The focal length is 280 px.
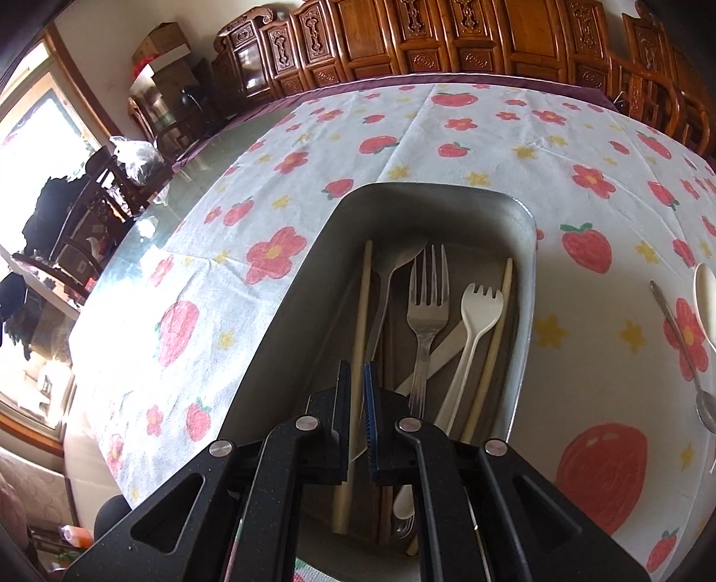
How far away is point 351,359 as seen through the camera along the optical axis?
0.569 ft

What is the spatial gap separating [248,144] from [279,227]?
0.371 metres

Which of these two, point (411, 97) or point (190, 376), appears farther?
point (411, 97)

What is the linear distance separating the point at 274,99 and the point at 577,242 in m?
1.619

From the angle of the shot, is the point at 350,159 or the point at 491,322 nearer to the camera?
the point at 491,322

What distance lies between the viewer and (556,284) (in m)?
0.154

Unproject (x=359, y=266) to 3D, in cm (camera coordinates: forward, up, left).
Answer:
(20.4, 2.7, -0.2)

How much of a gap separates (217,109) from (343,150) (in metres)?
1.634

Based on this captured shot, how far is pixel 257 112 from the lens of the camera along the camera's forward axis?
3.645ft

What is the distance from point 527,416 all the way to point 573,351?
51mm

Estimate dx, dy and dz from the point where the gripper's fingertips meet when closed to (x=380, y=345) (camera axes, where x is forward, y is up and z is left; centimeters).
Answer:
(4.0, 0.9, -1.4)

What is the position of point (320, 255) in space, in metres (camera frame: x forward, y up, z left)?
(0.162, 0.028, 0.021)

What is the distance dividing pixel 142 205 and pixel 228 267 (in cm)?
133.0

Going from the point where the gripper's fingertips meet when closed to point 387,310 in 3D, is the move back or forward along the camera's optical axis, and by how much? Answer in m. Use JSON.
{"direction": "forward", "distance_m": 0.050}

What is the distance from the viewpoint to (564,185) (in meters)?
0.192

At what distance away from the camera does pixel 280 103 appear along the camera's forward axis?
106.9cm

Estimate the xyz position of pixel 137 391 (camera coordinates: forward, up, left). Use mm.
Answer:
(222, -98, 243)

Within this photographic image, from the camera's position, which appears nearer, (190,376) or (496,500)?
(496,500)

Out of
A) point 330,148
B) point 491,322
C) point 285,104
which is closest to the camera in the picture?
point 491,322

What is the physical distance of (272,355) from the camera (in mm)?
140

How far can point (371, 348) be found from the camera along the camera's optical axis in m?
0.167

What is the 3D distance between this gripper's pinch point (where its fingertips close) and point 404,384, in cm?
3.4

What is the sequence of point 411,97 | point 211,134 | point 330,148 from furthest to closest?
point 211,134 → point 411,97 → point 330,148

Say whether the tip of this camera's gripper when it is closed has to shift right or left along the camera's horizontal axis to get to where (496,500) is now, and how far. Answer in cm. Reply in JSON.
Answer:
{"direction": "right", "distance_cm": 3.3}

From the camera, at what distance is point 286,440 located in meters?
0.071

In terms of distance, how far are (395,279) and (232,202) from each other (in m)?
0.287

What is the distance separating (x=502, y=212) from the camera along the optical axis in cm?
14.3
